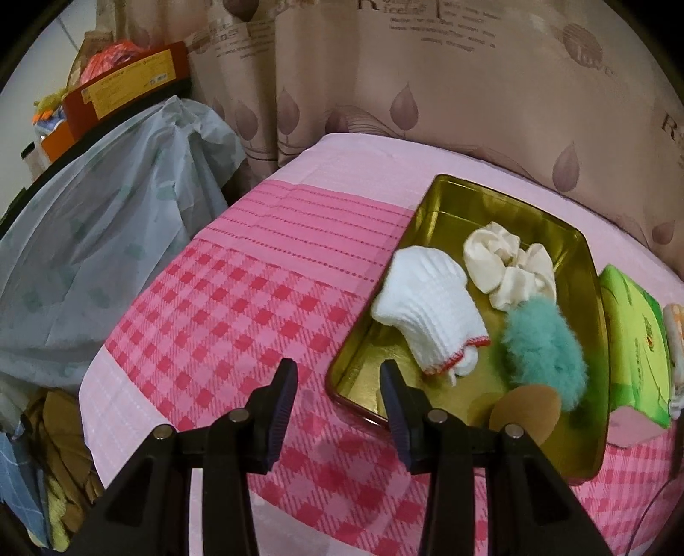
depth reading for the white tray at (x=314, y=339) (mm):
Not in the image.
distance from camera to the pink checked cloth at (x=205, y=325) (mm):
198
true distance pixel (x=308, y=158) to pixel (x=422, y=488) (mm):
429
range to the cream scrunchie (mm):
193
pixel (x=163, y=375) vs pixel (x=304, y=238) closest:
pixel (x=163, y=375)
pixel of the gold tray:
(x=445, y=205)
